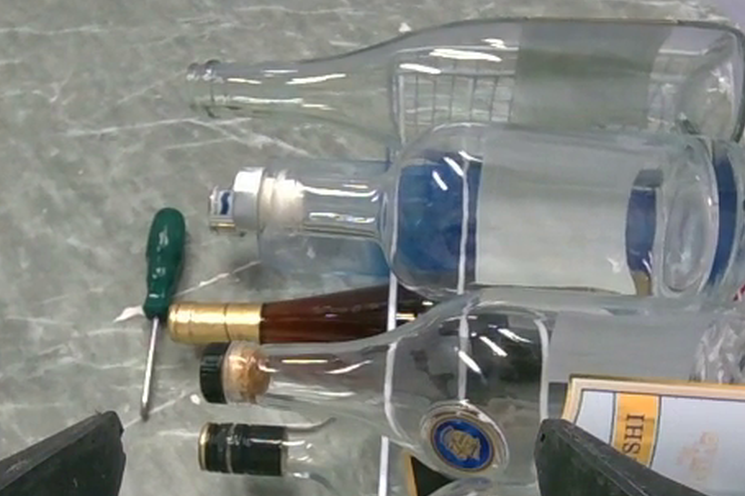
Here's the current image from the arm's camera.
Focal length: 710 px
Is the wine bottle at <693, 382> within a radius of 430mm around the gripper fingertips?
yes
